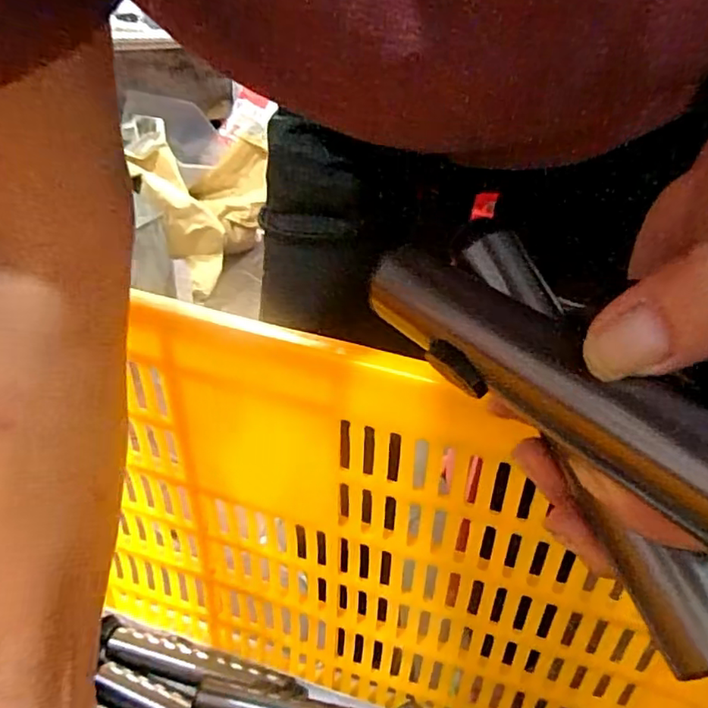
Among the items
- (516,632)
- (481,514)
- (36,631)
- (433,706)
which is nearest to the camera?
(36,631)

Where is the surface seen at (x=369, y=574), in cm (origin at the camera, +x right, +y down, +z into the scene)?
(1.1, 13.7, 34.5)

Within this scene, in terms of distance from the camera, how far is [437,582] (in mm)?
326

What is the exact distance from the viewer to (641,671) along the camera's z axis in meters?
0.292

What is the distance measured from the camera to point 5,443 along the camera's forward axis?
23.5 centimetres

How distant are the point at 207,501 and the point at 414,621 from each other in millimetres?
152

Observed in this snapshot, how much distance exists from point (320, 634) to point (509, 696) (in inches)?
5.32

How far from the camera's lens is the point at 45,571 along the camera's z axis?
25.0 centimetres

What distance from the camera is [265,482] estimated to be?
34.2 cm

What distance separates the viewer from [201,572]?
1.357ft

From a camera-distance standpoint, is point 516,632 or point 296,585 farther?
point 296,585

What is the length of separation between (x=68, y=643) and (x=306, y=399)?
15.1 cm

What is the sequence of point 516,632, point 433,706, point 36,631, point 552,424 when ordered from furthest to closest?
point 433,706 → point 516,632 → point 36,631 → point 552,424

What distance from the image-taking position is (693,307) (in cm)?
11.5

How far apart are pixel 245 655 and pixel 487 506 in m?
0.265

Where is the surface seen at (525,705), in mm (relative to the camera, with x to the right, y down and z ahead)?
(111, 228, 342)

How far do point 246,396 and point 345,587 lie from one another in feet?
0.478

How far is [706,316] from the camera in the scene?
11.4 centimetres

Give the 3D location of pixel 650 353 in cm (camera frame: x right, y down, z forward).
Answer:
(6.5, 0.0, 11.9)

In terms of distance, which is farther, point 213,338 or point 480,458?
point 213,338

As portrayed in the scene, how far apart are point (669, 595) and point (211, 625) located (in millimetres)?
384

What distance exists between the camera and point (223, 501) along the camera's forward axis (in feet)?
1.203
